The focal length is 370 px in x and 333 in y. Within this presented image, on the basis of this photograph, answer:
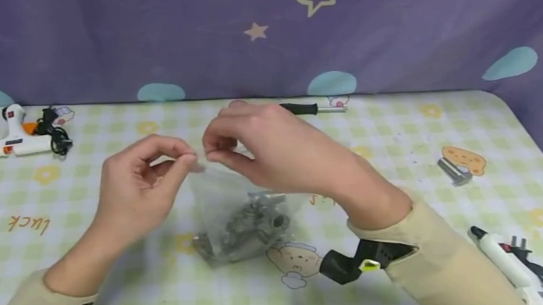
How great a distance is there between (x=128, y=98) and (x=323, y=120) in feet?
1.153

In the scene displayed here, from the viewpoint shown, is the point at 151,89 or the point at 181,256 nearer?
the point at 181,256

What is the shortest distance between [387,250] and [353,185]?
0.246ft

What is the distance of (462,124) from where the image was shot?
0.707 metres

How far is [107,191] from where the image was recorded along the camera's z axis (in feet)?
1.083

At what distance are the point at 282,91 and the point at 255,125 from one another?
37.8 centimetres

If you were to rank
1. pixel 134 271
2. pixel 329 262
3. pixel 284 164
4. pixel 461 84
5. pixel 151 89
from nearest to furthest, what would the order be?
pixel 284 164 < pixel 329 262 < pixel 134 271 < pixel 151 89 < pixel 461 84

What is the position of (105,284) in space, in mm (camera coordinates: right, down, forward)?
(-215, 191, 472)

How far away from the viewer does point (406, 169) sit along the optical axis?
0.632 m

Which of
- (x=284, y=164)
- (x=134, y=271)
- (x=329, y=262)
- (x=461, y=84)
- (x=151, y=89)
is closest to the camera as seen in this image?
(x=284, y=164)

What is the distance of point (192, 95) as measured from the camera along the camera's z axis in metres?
0.650

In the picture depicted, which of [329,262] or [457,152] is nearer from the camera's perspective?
[329,262]

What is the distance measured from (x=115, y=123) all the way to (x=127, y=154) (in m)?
0.330

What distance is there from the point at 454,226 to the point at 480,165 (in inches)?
5.43

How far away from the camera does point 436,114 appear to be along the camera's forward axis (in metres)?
0.710

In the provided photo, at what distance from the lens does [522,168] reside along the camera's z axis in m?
0.660

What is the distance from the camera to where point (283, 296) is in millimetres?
497

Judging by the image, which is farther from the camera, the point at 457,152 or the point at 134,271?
the point at 457,152

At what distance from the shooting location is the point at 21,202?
0.522 meters

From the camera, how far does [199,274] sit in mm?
494

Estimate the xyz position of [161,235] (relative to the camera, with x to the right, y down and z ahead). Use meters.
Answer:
(-0.156, 0.130, 0.518)

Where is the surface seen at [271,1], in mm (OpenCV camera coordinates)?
(0, -230, 502)

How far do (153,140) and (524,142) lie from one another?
2.082ft
